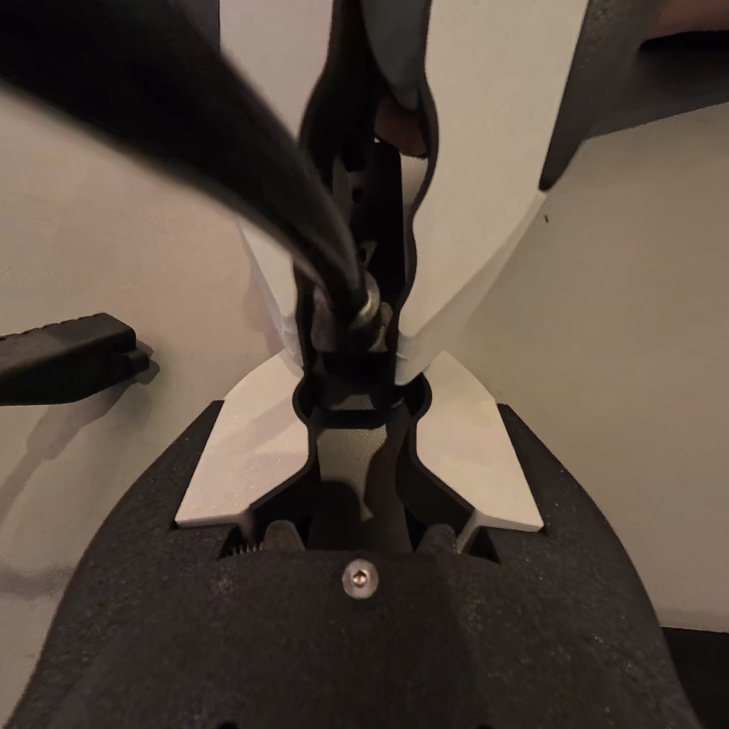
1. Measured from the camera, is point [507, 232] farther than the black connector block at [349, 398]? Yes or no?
No.
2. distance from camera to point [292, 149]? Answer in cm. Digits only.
3.4
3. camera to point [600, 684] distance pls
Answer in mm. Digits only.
40
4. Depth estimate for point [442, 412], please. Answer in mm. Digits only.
89
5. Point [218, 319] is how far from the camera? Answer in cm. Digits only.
15.1
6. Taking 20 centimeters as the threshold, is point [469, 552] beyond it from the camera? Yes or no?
No.
